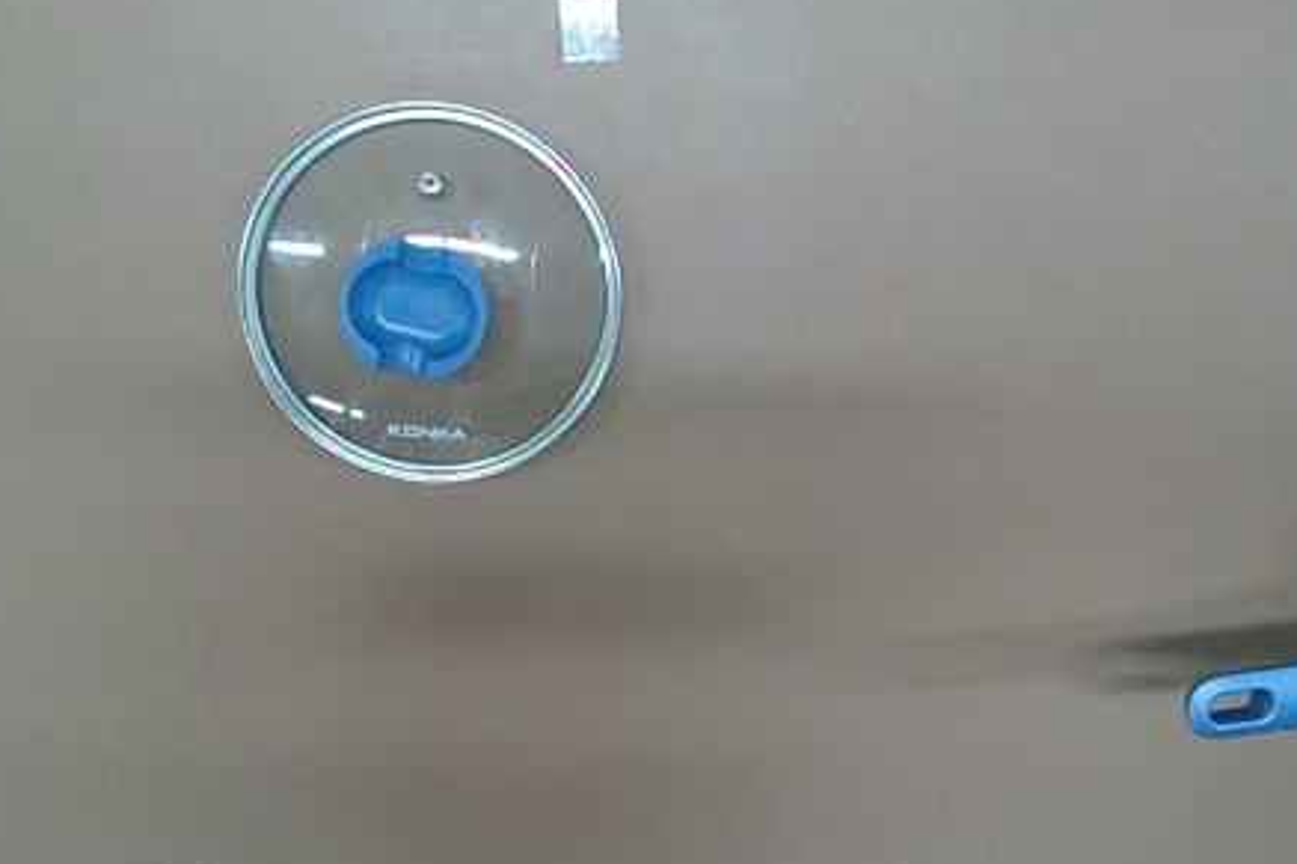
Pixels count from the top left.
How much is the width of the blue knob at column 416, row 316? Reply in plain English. The breadth of the blue knob at column 416, row 316 is about 6.1 cm.
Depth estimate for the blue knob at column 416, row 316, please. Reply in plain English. The camera's distance to the blue knob at column 416, row 316 comes out to 47.5 cm.
